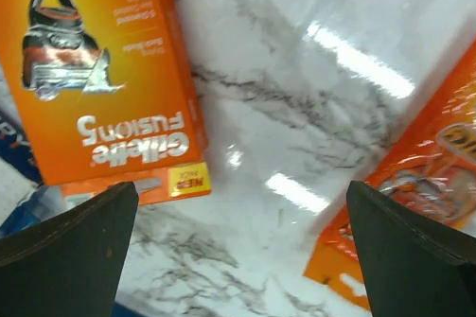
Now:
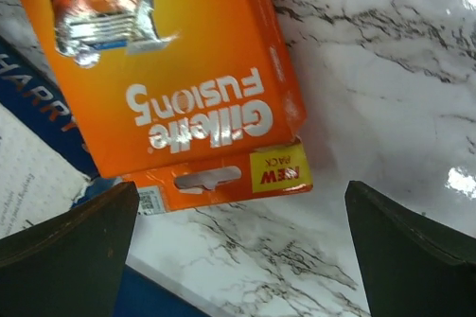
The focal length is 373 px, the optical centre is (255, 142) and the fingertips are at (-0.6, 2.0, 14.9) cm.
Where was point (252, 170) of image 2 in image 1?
[170, 180]
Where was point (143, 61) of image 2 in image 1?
[95, 100]
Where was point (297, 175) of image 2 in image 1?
[201, 183]
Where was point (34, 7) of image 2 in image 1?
[6, 52]
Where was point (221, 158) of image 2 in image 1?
[147, 171]
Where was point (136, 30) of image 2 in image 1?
[93, 78]
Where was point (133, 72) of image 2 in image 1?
[86, 107]
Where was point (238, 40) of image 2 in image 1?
[169, 93]
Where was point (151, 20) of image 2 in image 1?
[106, 73]
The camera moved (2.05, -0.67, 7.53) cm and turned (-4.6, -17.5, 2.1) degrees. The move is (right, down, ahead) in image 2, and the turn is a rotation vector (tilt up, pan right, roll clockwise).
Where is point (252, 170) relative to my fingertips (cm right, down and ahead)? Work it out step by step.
In image 1: (170, 180)
Lens distortion: small
Corrected for the turn = (170, 180) rotated by (4.6, 17.5, -2.1) degrees = (286, 150)
Shift in x = 286 - 252 = 34 px
Pixels from centre = 286 - 255 = 31 px
Depth = (focal length × move right - pixels from centre × move ahead) / shift = (373 × 2.05 - 31 × 7.53) / 34 = (764.65 - 233.43) / 34 = 531.22 / 34 = 15.6 cm
Right of the camera = (x - centre x) × depth / focal length = (252 - 255) × 15.6 / 373 = -0.1 cm
Down from the camera = (y - centre y) × depth / focal length = (170 - 142) × 15.6 / 373 = 1.2 cm
Offset = (right, down, depth) - fingertips = (-0.1, 1.2, 15.6) - (-0.6, 2.0, 14.9) = (0.5, -0.8, 0.7) cm
Between the fingers? maybe
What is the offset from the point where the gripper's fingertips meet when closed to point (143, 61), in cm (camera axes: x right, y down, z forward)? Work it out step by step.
In image 1: (95, 100)
Lens distortion: small
Corrected for the turn = (95, 100) rotated by (4.6, 17.5, -2.1) degrees = (215, 77)
Shift in x = 215 - 143 = 72 px
Pixels from centre = 215 - 255 = -40 px
Depth = (focal length × move right - pixels from centre × move ahead) / shift = (373 × 2.05 - (-40) × 7.53) / 72 = (764.65 - (-301.2)) / 72 = 1065.85 / 72 = 14.8 cm
Right of the camera = (x - centre x) × depth / focal length = (143 - 255) × 14.8 / 373 = -4.4 cm
Down from the camera = (y - centre y) × depth / focal length = (61 - 142) × 14.8 / 373 = -3.2 cm
Offset = (right, down, depth) - fingertips = (-4.4, -3.2, 14.8) - (-0.6, 2.0, 14.9) = (-3.8, -5.2, -0.1) cm
Between the fingers? no
